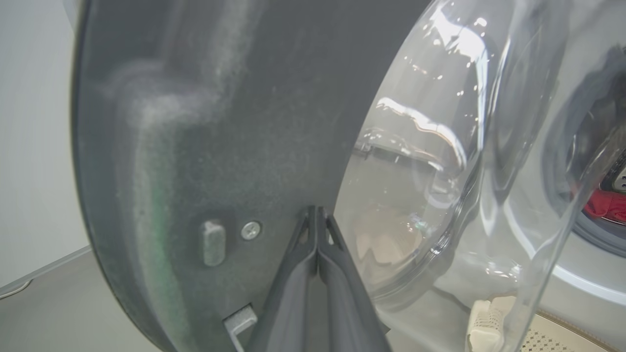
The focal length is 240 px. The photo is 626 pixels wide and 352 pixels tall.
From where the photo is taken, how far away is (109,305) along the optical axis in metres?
0.425

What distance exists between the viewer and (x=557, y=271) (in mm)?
371

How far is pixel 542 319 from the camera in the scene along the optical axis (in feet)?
1.329
